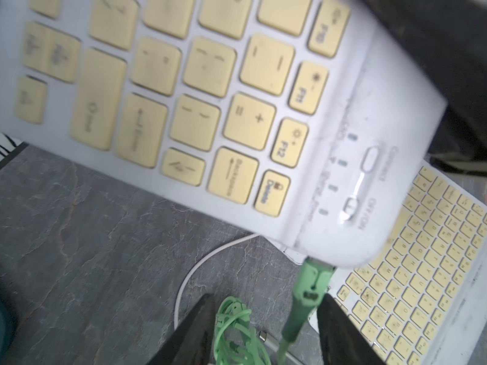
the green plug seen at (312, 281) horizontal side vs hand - right
